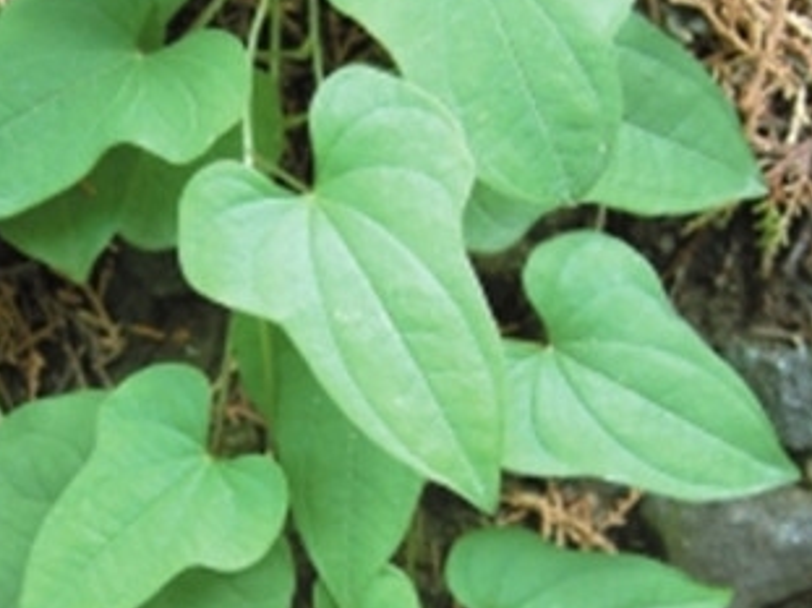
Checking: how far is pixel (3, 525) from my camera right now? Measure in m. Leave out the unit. 0.492
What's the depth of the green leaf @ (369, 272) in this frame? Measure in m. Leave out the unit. 0.448
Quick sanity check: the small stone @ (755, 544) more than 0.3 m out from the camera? Yes.
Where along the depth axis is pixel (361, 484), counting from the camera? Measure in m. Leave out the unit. 0.483
